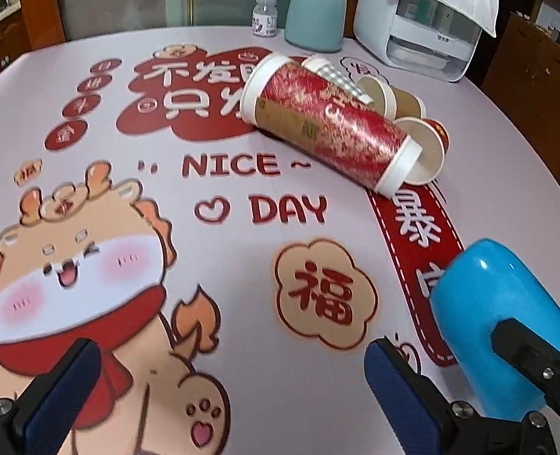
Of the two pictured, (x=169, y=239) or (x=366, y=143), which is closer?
(x=169, y=239)

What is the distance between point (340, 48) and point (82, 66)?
500mm

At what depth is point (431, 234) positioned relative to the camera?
0.955ft

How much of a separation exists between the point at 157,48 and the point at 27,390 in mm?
578

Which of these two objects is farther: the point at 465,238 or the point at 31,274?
the point at 465,238

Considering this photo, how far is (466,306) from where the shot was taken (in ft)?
0.491

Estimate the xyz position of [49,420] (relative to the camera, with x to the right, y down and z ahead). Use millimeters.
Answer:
(-61, 52, 56)

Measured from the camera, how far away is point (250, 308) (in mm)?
215

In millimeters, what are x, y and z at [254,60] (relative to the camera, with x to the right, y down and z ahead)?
(-32, -279, 470)

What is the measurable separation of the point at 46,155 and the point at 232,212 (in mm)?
230

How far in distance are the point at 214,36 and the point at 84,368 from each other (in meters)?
0.622

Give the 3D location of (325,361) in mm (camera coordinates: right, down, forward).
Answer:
(34, 90, 201)

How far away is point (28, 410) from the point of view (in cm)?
5.2

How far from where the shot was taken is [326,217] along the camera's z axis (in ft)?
0.910

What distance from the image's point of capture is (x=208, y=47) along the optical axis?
1.599ft

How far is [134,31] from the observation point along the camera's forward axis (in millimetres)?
538

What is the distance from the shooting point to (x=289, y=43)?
54.9 cm

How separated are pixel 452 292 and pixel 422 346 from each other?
0.268 feet

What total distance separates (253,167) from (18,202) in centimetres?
24.3

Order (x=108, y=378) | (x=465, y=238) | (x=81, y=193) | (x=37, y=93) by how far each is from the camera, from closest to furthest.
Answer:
(x=108, y=378) → (x=81, y=193) → (x=465, y=238) → (x=37, y=93)

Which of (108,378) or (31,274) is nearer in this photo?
(108,378)

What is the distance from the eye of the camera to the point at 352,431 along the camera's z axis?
6.80 inches

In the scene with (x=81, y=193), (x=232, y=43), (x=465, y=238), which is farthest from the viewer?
(x=232, y=43)
